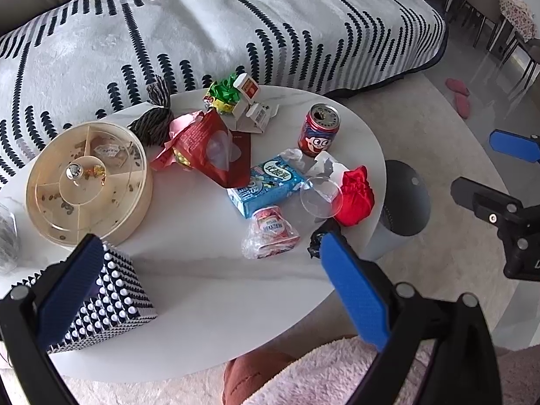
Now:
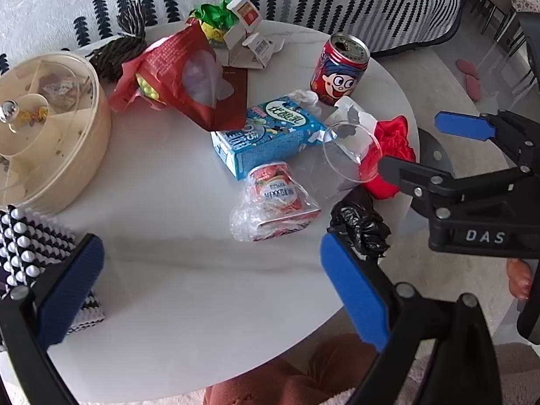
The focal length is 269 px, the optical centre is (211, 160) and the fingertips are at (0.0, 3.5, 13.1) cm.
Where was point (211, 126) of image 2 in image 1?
[227, 184]
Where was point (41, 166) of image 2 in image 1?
[101, 211]
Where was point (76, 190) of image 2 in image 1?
[131, 229]
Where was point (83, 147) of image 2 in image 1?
[139, 200]
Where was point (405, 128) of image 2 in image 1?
[364, 175]
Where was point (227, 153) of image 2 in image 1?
[238, 201]
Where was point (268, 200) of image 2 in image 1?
[265, 232]
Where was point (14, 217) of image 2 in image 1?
[104, 250]
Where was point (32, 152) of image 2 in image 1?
[95, 202]
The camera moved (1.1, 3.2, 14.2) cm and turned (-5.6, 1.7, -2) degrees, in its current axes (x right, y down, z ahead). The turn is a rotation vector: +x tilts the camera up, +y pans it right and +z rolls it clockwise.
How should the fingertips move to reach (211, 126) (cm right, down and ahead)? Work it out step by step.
In image 1: (227, 184)
Lens distortion: small
Without the rotation = (227, 184) rotated by (5.6, -1.7, 2) degrees = (219, 158)
Parallax in y = 158 - 126 = 32 px
Pixels from centre = 158 - 160 = -2 px
Depth = (focal length * move down - pixels from centre * move ahead) / parallax = (269 * 3.2 - (-2) * 14.2) / 32 = (860.8 - (-28.4)) / 32 = 889.2 / 32 = 27.8 cm
Right of the camera = (x - centre x) * depth / focal length = (211 - 211) * 27.8 / 269 = 0.0 cm
Down from the camera = (y - centre y) * depth / focal length = (126 - 160) * 27.8 / 269 = -3.5 cm
Offset = (right, down, depth) - fingertips = (0.0, -3.5, 27.8) - (0.0, 3.5, 13.1) = (0.0, -7.0, 14.7) cm
Between the fingers? no
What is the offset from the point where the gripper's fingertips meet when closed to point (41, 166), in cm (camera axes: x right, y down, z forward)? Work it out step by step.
In image 1: (101, 211)
Lens distortion: too large to triangulate
Estimated depth: about 29.0 cm
Right of the camera: about -21.5 cm
Down from the camera: about 0.6 cm
Offset = (right, down, depth) - fingertips = (-21.5, 0.6, 29.0) - (0.0, 3.5, 13.1) = (-21.5, -2.9, 15.9) cm
Between the fingers? no
